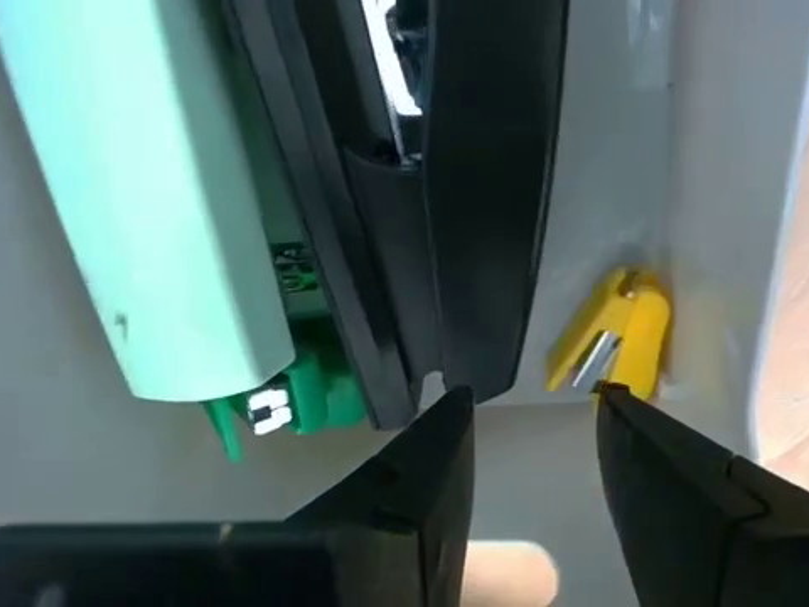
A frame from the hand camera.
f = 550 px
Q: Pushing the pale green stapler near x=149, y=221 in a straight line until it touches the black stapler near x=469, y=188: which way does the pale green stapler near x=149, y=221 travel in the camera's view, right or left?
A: Right
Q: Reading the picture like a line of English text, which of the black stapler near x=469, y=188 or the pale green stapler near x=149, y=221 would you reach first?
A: The pale green stapler
